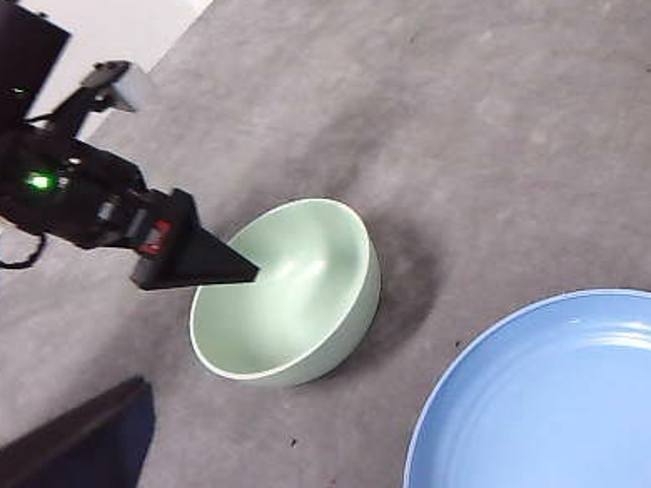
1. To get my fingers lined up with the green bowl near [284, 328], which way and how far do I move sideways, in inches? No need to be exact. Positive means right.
-4
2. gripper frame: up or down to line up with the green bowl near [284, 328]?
down
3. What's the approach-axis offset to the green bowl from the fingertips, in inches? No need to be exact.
14
